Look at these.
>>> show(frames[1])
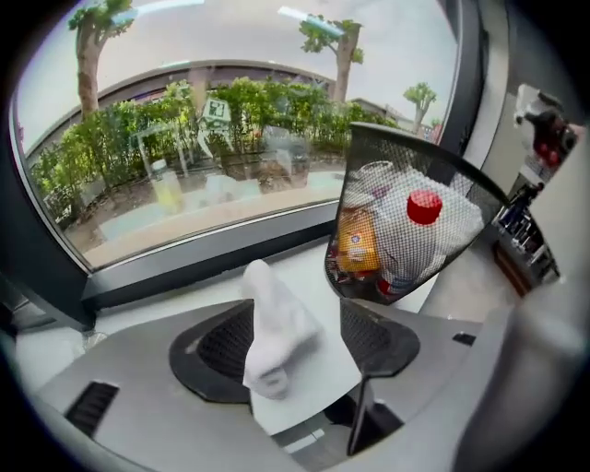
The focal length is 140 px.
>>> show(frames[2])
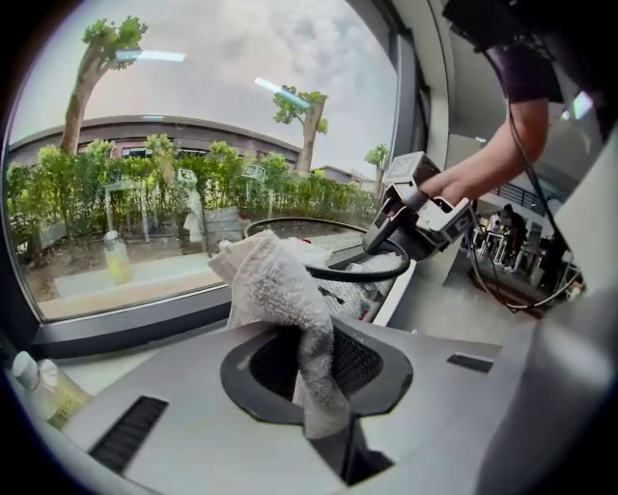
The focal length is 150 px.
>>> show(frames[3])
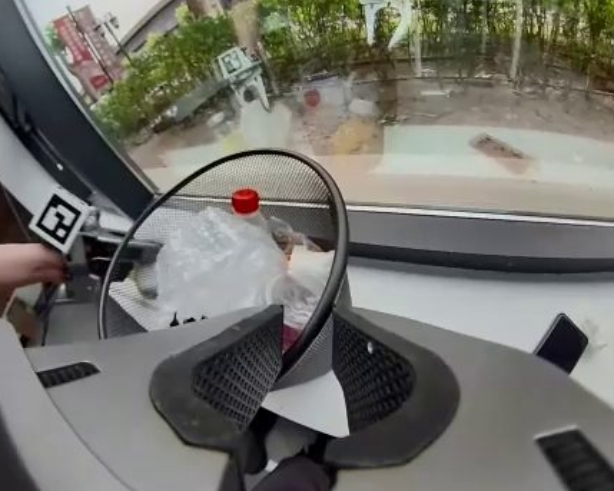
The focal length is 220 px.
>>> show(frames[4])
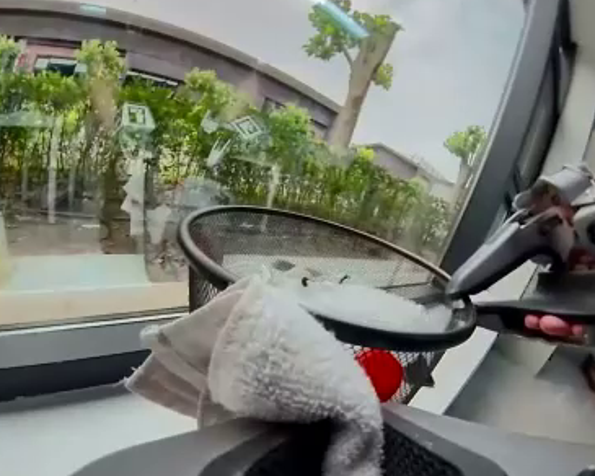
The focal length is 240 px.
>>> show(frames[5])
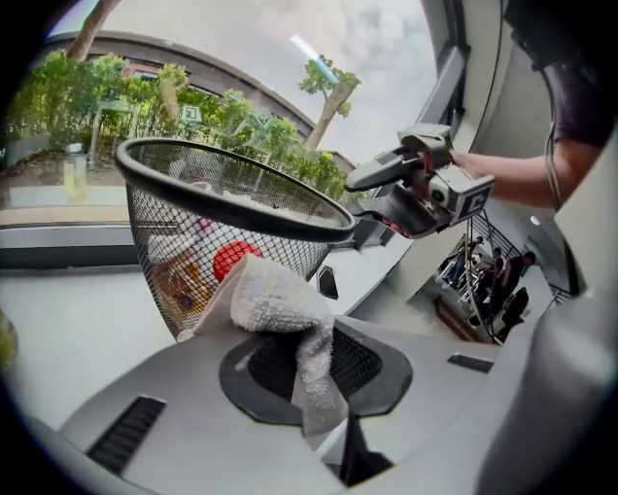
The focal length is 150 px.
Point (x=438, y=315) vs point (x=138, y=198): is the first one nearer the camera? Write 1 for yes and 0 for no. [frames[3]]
1

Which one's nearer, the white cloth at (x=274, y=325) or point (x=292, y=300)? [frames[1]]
white cloth at (x=274, y=325)

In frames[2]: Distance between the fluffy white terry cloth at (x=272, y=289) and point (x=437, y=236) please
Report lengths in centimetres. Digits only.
22.4

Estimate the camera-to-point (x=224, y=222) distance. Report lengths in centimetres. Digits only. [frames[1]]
24.2

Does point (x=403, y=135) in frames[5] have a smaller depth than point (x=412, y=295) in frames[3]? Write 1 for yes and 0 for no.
1

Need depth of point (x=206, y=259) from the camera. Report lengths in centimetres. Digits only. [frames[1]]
18.8

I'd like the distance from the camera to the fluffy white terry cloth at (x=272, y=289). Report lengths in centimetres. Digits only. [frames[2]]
7.9

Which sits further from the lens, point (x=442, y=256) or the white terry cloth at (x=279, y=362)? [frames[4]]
point (x=442, y=256)

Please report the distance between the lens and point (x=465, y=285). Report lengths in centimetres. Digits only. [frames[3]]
28.0

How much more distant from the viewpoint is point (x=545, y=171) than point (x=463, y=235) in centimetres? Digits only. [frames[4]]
28.7

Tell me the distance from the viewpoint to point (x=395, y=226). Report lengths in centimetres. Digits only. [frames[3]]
30.5

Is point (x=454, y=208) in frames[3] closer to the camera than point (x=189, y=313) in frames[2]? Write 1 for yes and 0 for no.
0

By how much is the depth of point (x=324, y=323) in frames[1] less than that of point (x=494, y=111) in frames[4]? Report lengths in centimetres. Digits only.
51.4

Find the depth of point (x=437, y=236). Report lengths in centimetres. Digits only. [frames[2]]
16.8

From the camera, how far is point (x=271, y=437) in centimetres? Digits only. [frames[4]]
6.4

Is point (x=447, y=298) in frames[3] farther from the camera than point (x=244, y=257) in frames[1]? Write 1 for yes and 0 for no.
1

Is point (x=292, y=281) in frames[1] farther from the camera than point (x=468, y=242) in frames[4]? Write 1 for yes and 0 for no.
0

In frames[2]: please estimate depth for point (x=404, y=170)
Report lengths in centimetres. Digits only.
18.7

